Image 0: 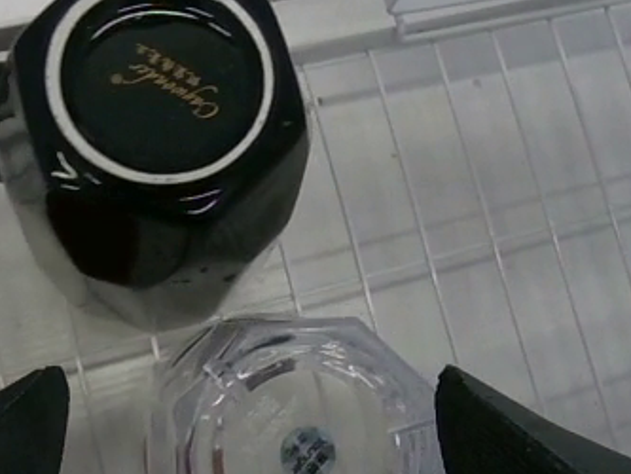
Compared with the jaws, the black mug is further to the left in the image.
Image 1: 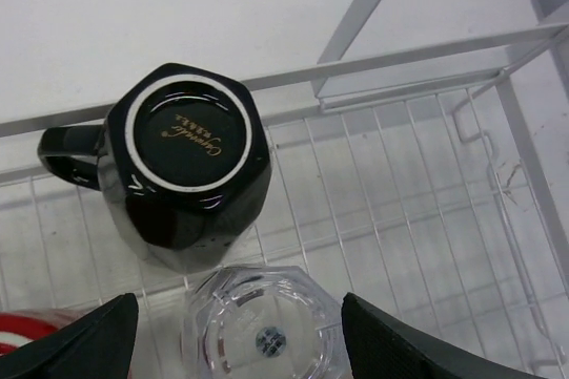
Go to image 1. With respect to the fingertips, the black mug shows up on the left side of the frame.
